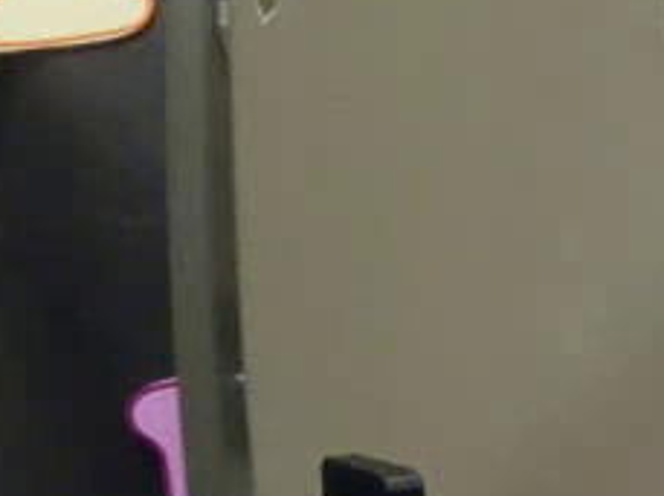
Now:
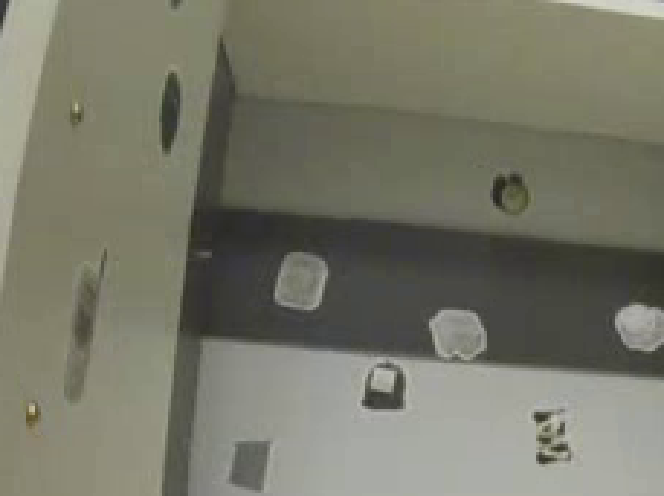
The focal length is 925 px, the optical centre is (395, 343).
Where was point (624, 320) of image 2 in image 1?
out of view
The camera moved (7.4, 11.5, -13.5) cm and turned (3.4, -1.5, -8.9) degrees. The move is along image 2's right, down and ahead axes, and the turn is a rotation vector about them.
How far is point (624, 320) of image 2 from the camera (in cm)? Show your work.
Same point in image 1: out of view, so can't triangulate
Depth by eye ~ 77.2 cm
